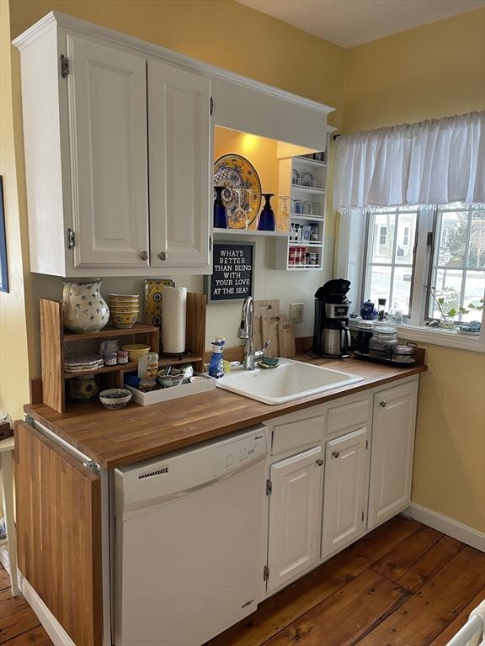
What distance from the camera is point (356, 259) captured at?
10.3ft

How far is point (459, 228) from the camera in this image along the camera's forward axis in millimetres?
2670

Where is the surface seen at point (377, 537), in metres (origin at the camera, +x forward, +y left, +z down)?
(2.71, -0.74, 1.17)

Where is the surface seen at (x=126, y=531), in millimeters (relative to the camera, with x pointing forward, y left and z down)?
(1511, 352, 633)

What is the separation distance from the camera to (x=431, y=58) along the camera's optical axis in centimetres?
263

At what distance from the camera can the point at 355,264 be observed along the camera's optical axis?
10.4 feet

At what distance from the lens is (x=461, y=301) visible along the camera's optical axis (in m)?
2.69

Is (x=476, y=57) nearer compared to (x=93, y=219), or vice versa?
(x=93, y=219)

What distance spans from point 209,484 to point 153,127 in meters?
1.32

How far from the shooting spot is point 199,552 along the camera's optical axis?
5.65 feet

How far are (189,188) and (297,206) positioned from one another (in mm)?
968

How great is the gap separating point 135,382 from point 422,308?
1701mm

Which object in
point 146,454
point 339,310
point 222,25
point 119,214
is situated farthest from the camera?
point 339,310

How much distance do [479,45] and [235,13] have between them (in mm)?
1213

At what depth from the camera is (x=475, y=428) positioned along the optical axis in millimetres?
2613

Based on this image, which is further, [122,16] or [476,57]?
[476,57]

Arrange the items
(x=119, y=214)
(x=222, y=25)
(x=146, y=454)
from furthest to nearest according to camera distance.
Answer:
(x=222, y=25) → (x=119, y=214) → (x=146, y=454)

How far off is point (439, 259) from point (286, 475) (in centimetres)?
152

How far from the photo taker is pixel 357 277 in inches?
125

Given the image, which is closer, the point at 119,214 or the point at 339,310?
the point at 119,214

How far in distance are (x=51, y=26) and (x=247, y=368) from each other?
1.64 meters

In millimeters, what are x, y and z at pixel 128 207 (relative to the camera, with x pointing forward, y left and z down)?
(1835, 421, -427)

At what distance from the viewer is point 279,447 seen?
1998 millimetres
